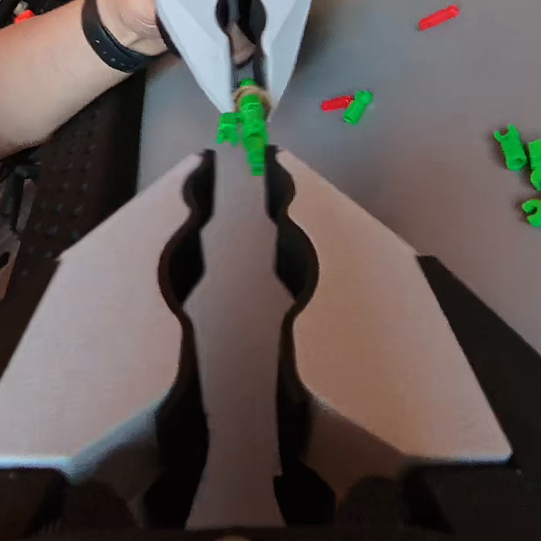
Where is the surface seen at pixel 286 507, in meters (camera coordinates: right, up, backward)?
(0.003, -0.063, -0.157)

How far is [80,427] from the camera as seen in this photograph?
0.069 m

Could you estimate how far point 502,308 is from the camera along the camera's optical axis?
0.468 feet

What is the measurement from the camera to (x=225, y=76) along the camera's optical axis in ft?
0.591

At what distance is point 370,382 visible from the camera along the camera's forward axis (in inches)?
3.00

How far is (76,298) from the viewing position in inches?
3.41

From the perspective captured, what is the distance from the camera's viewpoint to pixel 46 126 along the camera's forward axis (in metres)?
0.410

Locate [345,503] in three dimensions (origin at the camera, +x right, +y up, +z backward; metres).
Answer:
(0.008, -0.025, -0.063)

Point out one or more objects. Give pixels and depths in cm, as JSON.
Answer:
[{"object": "stem", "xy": [250, 131], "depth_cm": 15.0}, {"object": "red pin", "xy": [438, 17], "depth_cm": 20.4}]

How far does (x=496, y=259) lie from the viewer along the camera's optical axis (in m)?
0.149

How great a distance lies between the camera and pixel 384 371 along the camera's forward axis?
0.078 metres
